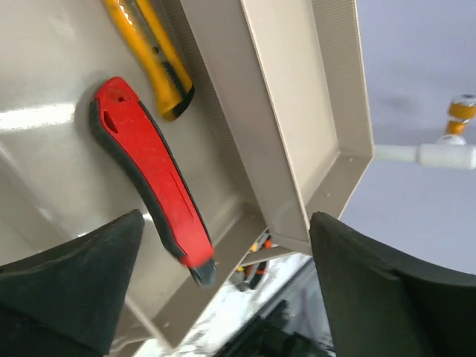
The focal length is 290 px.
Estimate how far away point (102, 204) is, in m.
0.203
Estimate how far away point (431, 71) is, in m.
0.540
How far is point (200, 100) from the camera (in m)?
0.252
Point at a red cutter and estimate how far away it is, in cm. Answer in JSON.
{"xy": [123, 126], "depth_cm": 18.5}
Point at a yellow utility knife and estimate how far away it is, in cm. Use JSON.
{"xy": [134, 18], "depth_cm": 18.9}
